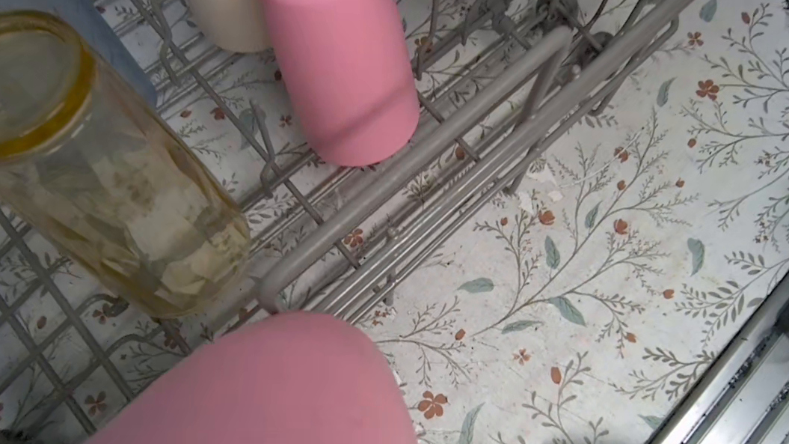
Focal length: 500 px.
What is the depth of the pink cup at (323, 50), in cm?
27.0
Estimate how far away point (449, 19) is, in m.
0.418
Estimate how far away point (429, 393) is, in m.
0.339
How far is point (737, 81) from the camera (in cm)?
42.0
